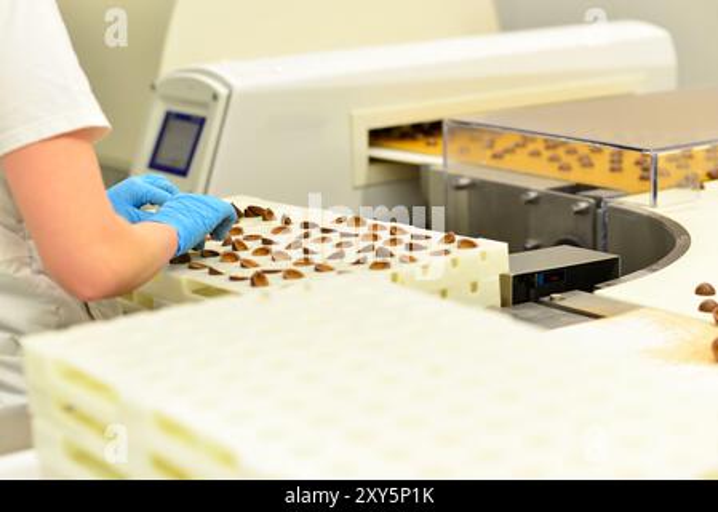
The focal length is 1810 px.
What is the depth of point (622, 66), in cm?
459.2
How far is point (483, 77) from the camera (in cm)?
434.4
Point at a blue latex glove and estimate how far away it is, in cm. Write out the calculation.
Location: (195, 220)
Edge pixels: (147, 218), (235, 220)
Apparent span = √((235 - 147)² + (220 - 218)²) = 88 px
Real span ≈ 13.2 cm
Depth = focal length × real span / apparent span = 1810 × 13.2 / 88 = 271.5 cm
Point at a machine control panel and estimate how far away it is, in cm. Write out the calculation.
Location: (555, 272)
Edge pixels: (501, 282), (619, 261)
Apparent span = √((619 - 501)² + (282 - 261)²) = 120 px
Real span ≈ 19.4 cm
Depth = focal length × real span / apparent span = 1810 × 19.4 / 120 = 292.6 cm
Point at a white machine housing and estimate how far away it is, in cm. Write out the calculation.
Location: (374, 93)
Edge pixels: (139, 156), (672, 45)
Apparent span = √((672 - 139)² + (156 - 45)²) = 544 px
Real span ≈ 124.0 cm
Depth = focal length × real span / apparent span = 1810 × 124.0 / 544 = 412.6 cm
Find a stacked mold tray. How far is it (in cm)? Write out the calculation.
Location: (331, 255)
Edge pixels: (146, 287), (507, 258)
Apparent span = √((507 - 146)² + (287 - 258)²) = 362 px
Real span ≈ 54.3 cm
Depth = focal length × real span / apparent span = 1810 × 54.3 / 362 = 271.5 cm
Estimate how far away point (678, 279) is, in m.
2.928
